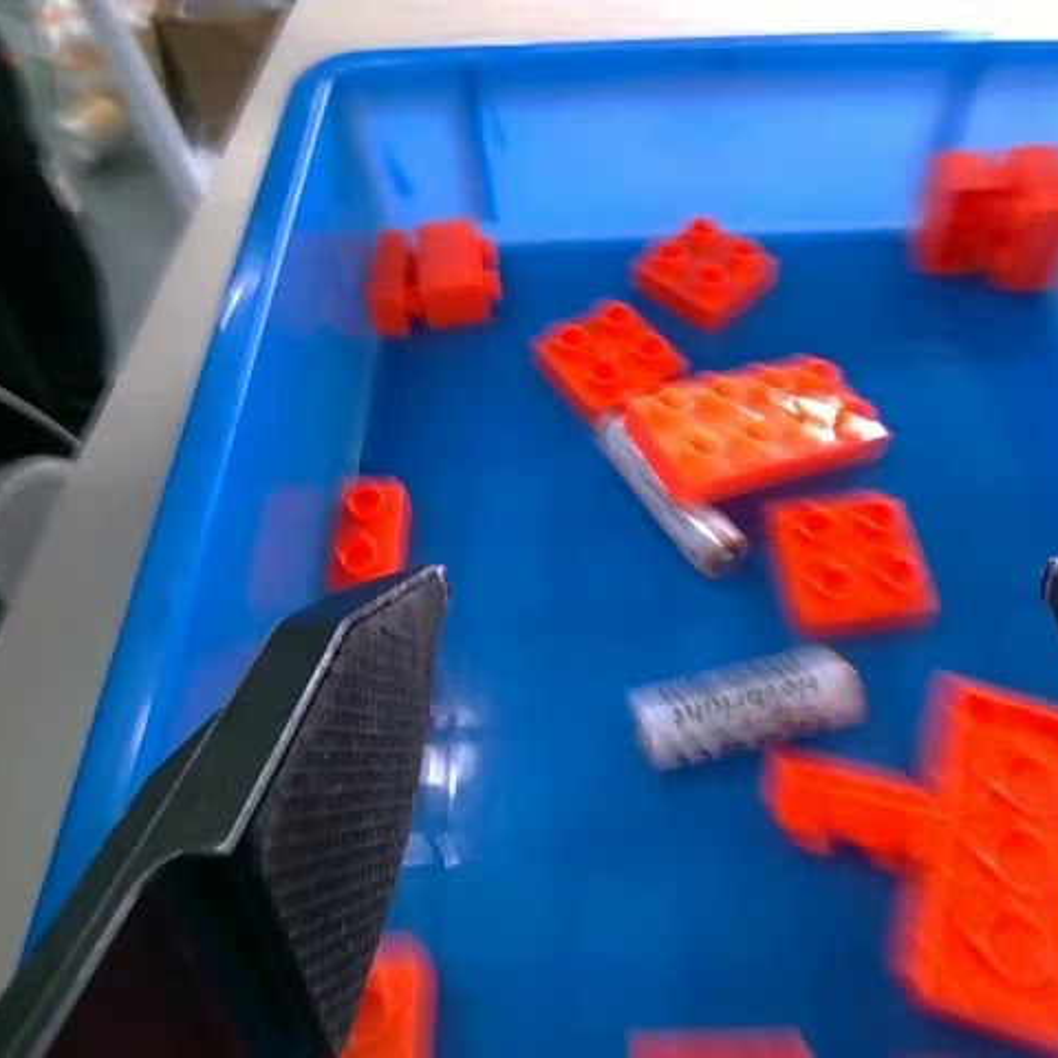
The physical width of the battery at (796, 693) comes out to 1.8 centimetres.
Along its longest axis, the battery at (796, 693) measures 4.9 centimetres.
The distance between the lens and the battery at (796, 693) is 18.3 centimetres.
